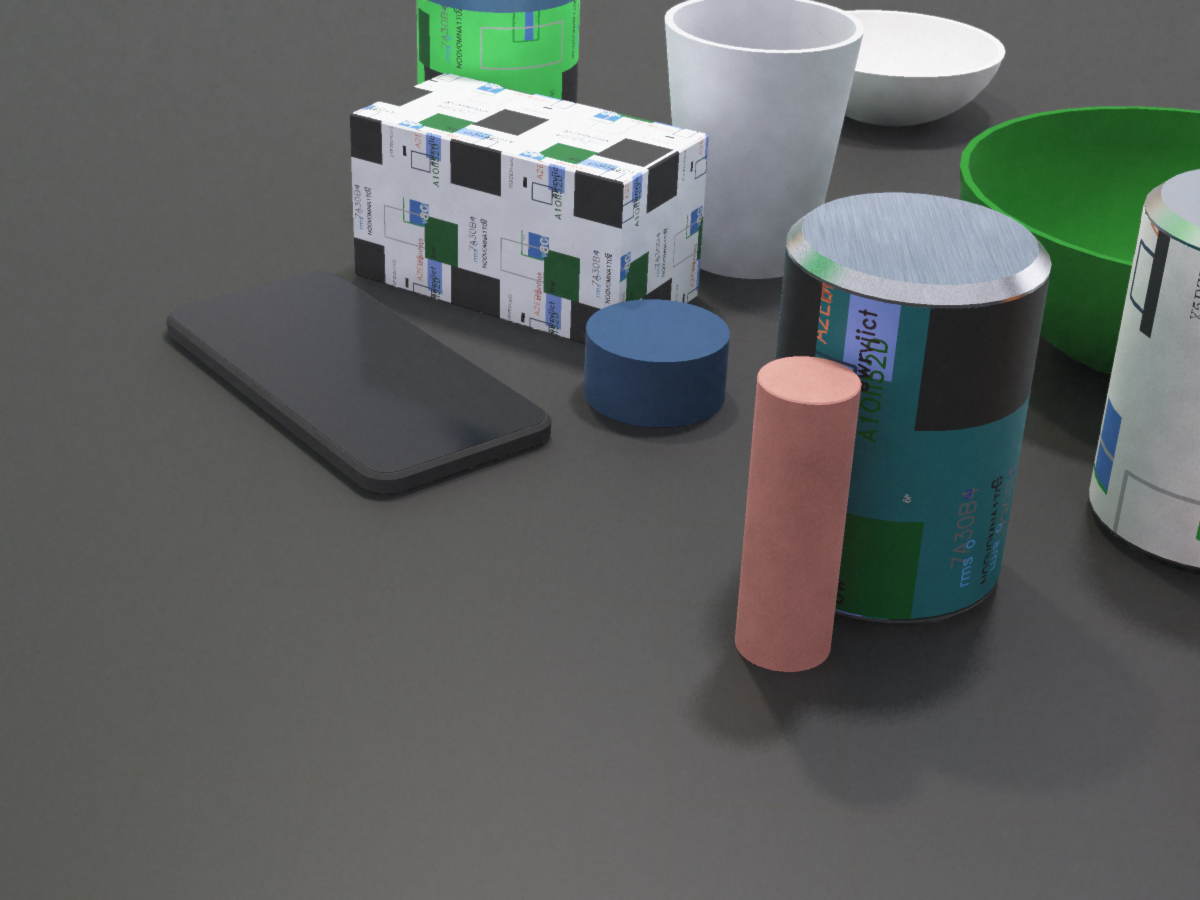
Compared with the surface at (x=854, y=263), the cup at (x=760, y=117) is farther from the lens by 215 mm.
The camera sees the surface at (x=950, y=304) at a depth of 488 mm.
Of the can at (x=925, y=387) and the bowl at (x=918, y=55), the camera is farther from the bowl.
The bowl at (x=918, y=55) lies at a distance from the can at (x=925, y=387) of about 518 mm.
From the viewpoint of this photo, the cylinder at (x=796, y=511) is 495 mm away.
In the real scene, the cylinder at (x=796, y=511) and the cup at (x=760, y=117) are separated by 264 mm, point to point.
